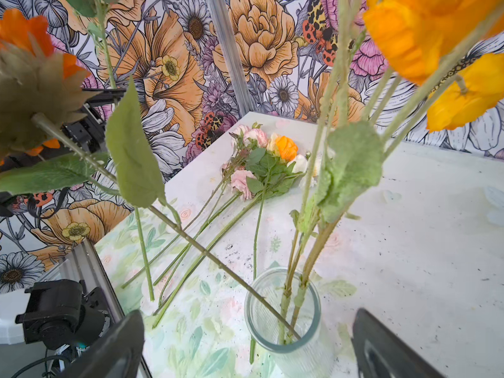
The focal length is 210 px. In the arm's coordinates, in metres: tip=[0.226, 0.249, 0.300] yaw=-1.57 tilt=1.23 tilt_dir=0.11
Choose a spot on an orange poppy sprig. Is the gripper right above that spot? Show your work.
Orange poppy sprig: pixel (13, 80)
Going straight down, the gripper lands at: (282, 357)
Error right in the picture ≈ -0.084 m
Error up in the picture ≈ 0.079 m
Picture right, in the arm's axes = (cos(yaw), sin(yaw)) = (cos(-1.57), sin(-1.57)) = (0.001, -1.000)
Picture up, in the arm's axes = (-sin(yaw), cos(yaw)) = (1.000, 0.001)
Move = error right · picture right + error up · picture up = -0.084 · (0.001, -1.000) + 0.079 · (1.000, 0.001) = (0.079, 0.084) m
New position = tip + move = (0.226, 0.249) + (0.079, 0.084) = (0.305, 0.333) m
Length of the move = √(0.079² + 0.084²) = 0.115 m
Lined up (within 0.02 m)? 0.115 ≥ 0.02, so no
